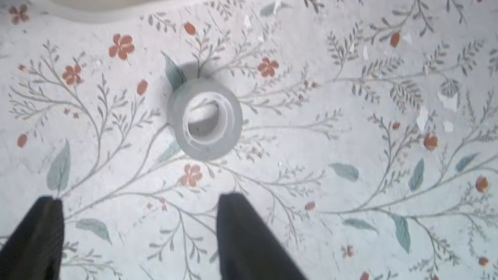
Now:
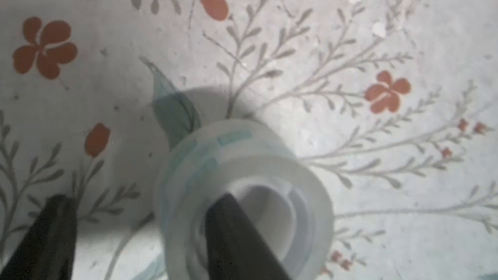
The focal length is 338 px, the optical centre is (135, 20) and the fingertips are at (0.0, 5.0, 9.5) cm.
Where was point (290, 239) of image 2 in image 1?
[225, 127]
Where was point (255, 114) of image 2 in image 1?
[210, 76]
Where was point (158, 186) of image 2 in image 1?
[169, 108]
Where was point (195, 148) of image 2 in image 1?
[184, 89]
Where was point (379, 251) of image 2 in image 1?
[275, 148]
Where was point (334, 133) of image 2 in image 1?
[246, 86]
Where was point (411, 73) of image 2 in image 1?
[278, 58]
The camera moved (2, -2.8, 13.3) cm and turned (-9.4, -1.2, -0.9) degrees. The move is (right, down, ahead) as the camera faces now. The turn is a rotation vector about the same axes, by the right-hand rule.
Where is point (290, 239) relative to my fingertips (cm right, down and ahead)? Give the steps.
Same point in image 1: (225, 127)
Lens distortion: small
Corrected for the turn = (225, 127) rotated by (9.4, 1.2, 0.9) degrees = (228, 70)
Parallax in y = 70 − 239 = -169 px
Pixels from centre = 70 − 20 = 50 px
Depth = (focal length × move down − pixels from centre × move ahead) ÷ parallax = (338 × (-2.8) − 50 × 13.3) ÷ (-169) = (-946.4 − 665) ÷ (-169) = -1611.4 ÷ (-169) = 9.5 cm
Right of the camera ≈ 4.4 cm
Down from the camera ≈ 5.8 cm
Offset = (right, down, depth) − fingertips = (4.4, 5.8, 9.5) − (0.0, 5.0, 9.5) = (4.4, 0.8, 0.0) cm
Is that point where the fingertips would close? maybe
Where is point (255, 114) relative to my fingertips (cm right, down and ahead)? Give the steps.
Same point in image 1: (210, 76)
Lens distortion: small
Corrected for the turn = (210, 76) rotated by (9.4, 1.2, 0.9) degrees = (216, 21)
Parallax in y = 21 − 114 = -93 px
Pixels from centre = 21 − 20 = 1 px
Depth = (focal length × move down − pixels from centre × move ahead) ÷ parallax = (338 × (-2.8) − 1 × 13.3) ÷ (-93) = (-946.4 − 13.3) ÷ (-93) = -959.7 ÷ (-93) = 10.3 cm
Right of the camera ≈ 3.7 cm
Down from the camera ≈ 2.7 cm
Offset = (right, down, depth) − fingertips = (3.7, 2.7, 10.3) − (0.0, 5.0, 9.5) = (3.7, -2.3, 0.8) cm
Is that point where the fingertips would close? no
